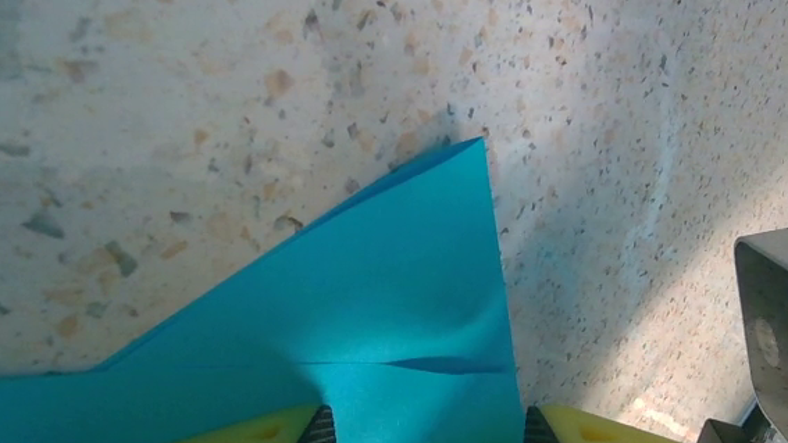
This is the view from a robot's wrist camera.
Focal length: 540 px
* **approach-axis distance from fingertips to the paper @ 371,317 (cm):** 0.6
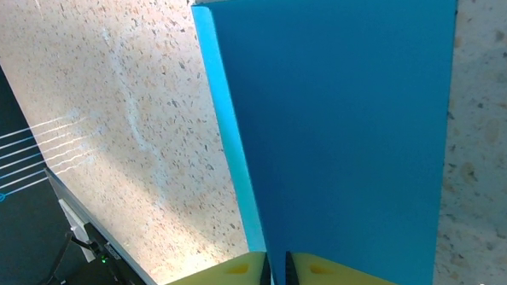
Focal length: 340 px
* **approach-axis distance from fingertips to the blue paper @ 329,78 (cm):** 0.5
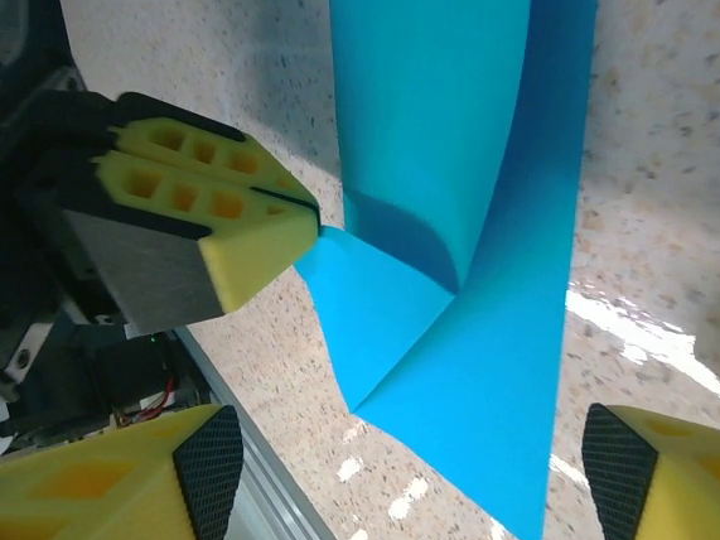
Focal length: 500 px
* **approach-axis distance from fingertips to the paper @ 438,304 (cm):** 6.5
